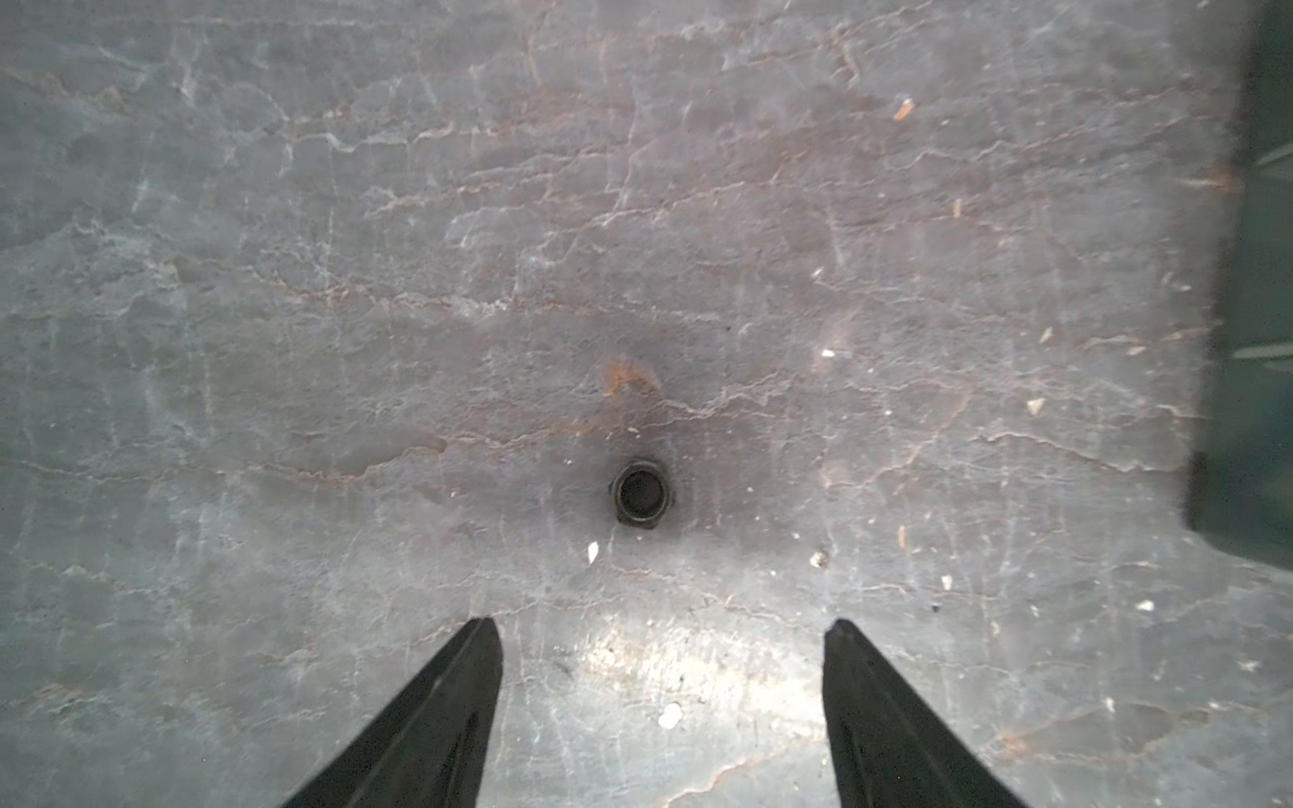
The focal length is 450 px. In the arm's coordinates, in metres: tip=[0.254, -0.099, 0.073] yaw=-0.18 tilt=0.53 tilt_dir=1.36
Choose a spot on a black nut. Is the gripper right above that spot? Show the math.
Black nut: at (640, 489)
Going straight down, the gripper lands at: (647, 557)
Gap right in the picture ≈ -0.003 m
Gap up in the picture ≈ 0.023 m
Picture right, in the arm's axes = (cos(yaw), sin(yaw)) = (cos(-0.18), sin(-0.18)) = (0.984, -0.179)
Picture up, in the arm's axes = (-sin(yaw), cos(yaw)) = (0.179, 0.984)
Move = gap right × picture right + gap up × picture up = -0.003 × (0.984, -0.179) + 0.023 × (0.179, 0.984) = (0.001, 0.023) m
New position = tip + move = (0.254, -0.099) + (0.001, 0.023) = (0.255, -0.076) m
Distance to move = √(0.001² + 0.023²) = 0.023 m
Lined up (within 0.02 m)? 0.023 ≥ 0.02, so no
